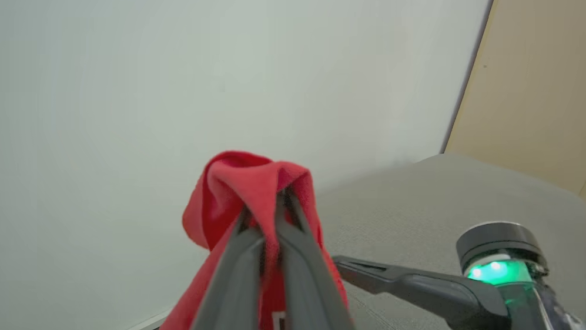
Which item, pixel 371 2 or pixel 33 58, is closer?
pixel 33 58

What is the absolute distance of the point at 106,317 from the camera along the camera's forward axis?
553mm

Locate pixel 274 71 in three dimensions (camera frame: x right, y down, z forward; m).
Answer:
(-0.042, -0.214, 0.655)

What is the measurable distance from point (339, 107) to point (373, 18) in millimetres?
264

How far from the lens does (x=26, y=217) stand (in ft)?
1.32

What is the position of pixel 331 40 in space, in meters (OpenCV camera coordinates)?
(0.100, -0.320, 0.750)

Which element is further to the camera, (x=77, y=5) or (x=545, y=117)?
(x=545, y=117)

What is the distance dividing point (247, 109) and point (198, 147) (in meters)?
0.14

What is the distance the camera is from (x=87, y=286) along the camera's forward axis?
1.659 feet

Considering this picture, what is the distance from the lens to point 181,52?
1.622 feet

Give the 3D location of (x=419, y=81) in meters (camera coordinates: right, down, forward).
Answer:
(0.490, -0.325, 1.162)

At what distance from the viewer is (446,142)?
143.6 cm

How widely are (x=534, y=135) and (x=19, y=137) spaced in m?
1.48

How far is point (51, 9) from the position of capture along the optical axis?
0.35 m

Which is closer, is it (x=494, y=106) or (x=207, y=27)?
(x=207, y=27)

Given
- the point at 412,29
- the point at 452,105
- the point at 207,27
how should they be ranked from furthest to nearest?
the point at 452,105
the point at 412,29
the point at 207,27

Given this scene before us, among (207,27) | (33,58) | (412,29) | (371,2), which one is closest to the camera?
(33,58)

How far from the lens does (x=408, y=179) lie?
0.89m

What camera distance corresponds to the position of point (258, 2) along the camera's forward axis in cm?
56.7

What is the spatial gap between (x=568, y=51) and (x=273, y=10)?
1.02 metres

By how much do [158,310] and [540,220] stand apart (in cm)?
93.4

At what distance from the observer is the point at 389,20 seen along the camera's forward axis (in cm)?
88.9

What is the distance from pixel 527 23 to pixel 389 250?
1.05 meters
